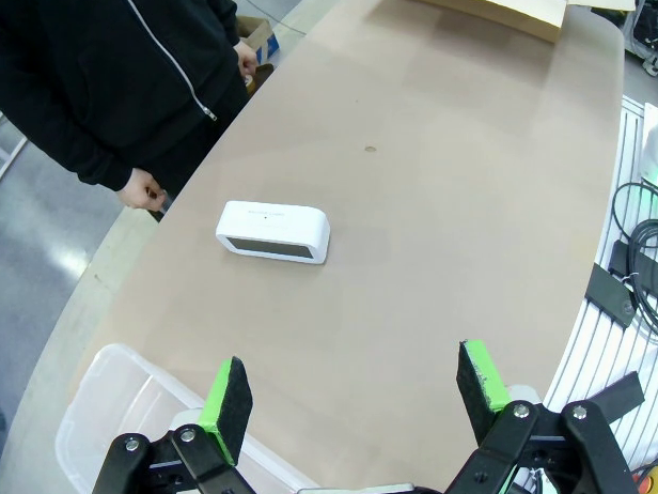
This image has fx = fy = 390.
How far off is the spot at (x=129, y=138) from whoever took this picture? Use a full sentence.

From the viewpoint of this photo, the spot at (x=129, y=138) is 612 mm away.

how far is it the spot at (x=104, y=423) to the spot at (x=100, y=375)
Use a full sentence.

A string stretched from the spot at (x=104, y=423) to the spot at (x=100, y=375) would measure 94 mm.

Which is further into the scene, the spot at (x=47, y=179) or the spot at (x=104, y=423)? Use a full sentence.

From the camera's viewpoint, the farther of the spot at (x=47, y=179) and the spot at (x=104, y=423) is the spot at (x=47, y=179).

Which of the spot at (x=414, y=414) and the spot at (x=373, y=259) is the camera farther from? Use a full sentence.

Of the spot at (x=414, y=414) and the spot at (x=373, y=259), the camera is farther from the spot at (x=373, y=259).

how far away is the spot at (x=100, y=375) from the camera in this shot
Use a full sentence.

The scene depth at the spot at (x=100, y=375) is 395 mm.

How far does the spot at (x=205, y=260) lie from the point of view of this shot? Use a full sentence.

The spot at (x=205, y=260) sits 533 mm from the camera.

